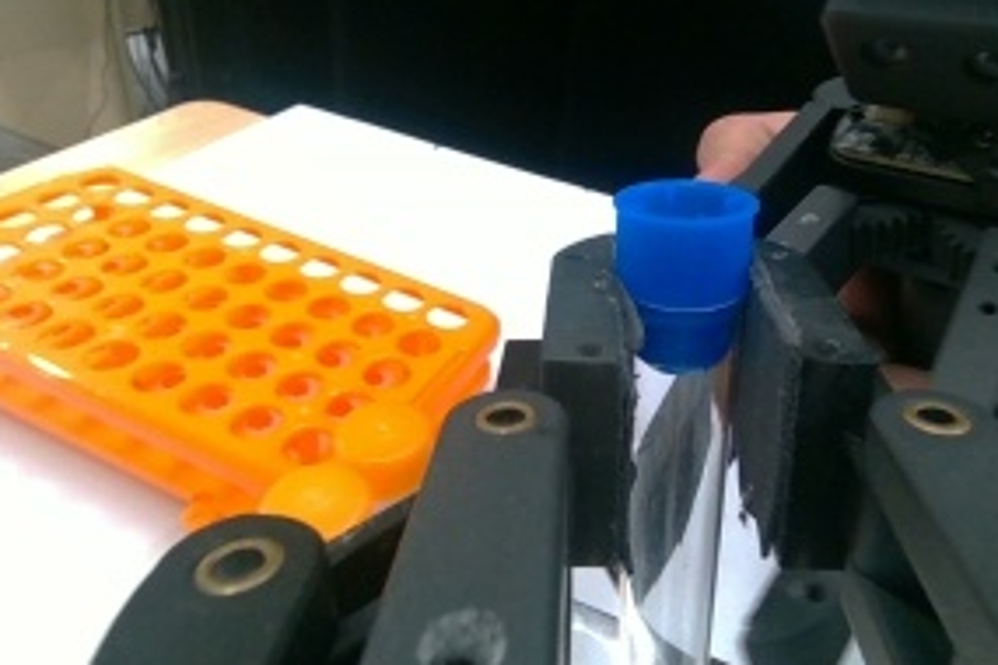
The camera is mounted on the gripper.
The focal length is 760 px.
Does the left side of the frame lie nearer to the blue cap seen at (660,229) than the right side does?
No

If the image is revealed gradually from the bottom up, which of the blue cap seen at (660,229) or the blue-capped tube seen at (674,481) appears last?
The blue cap

If the arm reached for the image centre instead of the blue cap seen at (660,229), which way would it need to shift to reach the blue cap seen at (660,229), left or right?
Right

